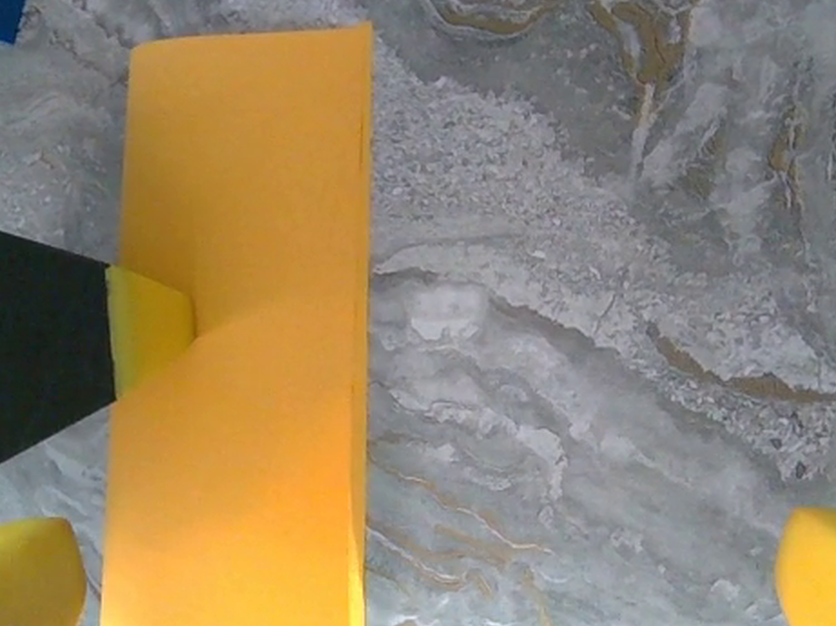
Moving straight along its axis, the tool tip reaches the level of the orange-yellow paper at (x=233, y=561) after 9.5 cm.
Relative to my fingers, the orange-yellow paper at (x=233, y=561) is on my left.
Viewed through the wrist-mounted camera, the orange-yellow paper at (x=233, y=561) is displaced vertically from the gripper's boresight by 10.4 cm down.
